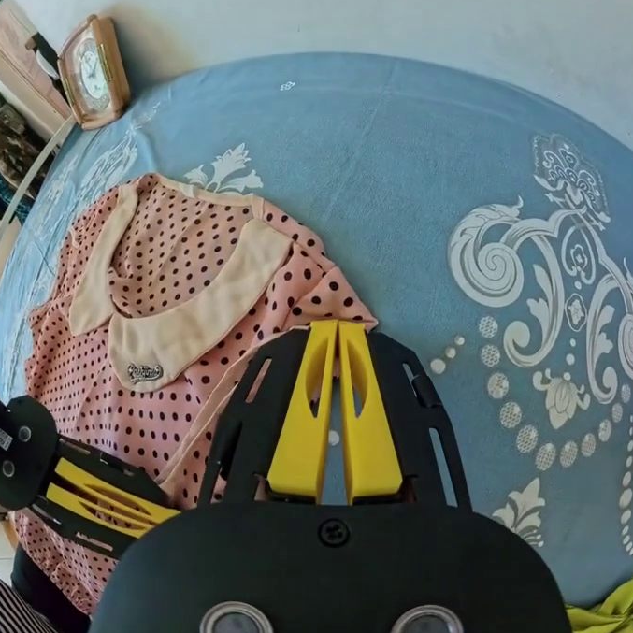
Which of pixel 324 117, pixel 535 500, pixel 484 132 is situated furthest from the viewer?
pixel 324 117

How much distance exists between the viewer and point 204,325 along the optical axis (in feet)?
0.600

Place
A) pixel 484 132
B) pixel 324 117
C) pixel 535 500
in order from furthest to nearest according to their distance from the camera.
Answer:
pixel 324 117, pixel 484 132, pixel 535 500

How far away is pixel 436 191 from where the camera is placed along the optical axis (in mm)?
181

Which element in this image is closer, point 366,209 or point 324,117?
point 366,209

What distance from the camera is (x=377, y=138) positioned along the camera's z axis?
0.208 m

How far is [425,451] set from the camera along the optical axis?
0.063 meters

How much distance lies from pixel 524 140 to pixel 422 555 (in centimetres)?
32.1

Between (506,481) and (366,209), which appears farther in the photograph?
(366,209)

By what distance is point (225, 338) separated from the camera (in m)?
0.182

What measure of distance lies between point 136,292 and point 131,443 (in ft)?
0.457

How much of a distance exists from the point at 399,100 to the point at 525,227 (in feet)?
0.620

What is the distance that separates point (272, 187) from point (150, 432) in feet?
0.767

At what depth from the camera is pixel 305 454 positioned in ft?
0.211

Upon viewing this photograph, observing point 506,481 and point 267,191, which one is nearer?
point 506,481

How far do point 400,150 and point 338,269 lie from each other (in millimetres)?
133

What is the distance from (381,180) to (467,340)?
0.140m

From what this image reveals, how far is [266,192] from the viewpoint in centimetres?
21.8

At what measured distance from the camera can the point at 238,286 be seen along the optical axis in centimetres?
18.6

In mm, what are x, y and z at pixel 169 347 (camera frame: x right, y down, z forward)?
(-113, 22, 183)

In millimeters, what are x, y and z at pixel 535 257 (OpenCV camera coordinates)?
(159, -46, 149)

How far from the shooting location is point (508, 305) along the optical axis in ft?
0.480

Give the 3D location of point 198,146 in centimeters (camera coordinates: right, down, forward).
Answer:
(-14.7, -21.1, 27.1)
